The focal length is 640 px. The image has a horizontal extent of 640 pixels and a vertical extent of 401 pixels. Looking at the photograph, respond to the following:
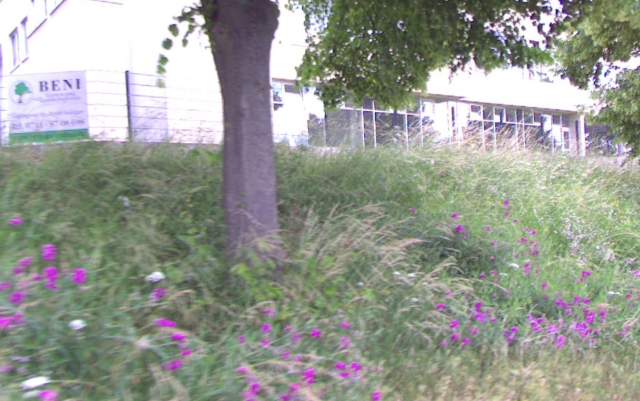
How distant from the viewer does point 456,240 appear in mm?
7405

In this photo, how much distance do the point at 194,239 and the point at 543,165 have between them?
937cm

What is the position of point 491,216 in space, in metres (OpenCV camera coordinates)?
(2.33, 0.22, 8.76)

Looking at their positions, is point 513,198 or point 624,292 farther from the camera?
point 513,198

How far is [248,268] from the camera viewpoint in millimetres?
5032

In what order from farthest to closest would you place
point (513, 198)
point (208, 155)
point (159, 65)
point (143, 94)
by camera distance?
1. point (143, 94)
2. point (513, 198)
3. point (208, 155)
4. point (159, 65)

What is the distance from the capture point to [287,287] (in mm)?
4803

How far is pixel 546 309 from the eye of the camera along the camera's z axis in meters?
6.22

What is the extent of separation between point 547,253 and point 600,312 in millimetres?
2539

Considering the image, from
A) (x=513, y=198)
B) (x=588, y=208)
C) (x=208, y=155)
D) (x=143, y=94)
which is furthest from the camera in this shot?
(x=143, y=94)

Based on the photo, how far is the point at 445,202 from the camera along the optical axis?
28.7ft

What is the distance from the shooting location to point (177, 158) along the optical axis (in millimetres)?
6722

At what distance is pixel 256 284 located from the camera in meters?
5.02

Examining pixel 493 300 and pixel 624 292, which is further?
pixel 624 292

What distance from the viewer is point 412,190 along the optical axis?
8.84m

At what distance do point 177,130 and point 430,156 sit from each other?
4.35 meters

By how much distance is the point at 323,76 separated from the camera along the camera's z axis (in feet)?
27.7

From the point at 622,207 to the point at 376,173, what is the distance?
5850mm

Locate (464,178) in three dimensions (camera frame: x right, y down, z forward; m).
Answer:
(2.33, -0.34, 10.39)

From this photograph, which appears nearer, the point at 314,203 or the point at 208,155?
the point at 208,155

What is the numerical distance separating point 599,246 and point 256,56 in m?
6.78

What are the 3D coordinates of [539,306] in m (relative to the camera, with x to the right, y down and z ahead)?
(2.11, 0.99, 6.20)

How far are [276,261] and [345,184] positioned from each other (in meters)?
3.56
